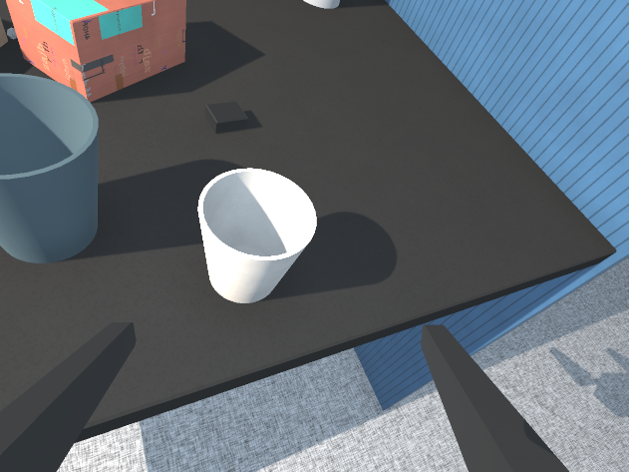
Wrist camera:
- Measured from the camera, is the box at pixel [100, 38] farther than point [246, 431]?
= No
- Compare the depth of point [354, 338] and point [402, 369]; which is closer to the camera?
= point [354, 338]
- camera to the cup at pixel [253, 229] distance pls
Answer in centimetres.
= 32.3
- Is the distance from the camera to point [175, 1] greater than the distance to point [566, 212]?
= No
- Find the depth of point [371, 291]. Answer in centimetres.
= 34.7
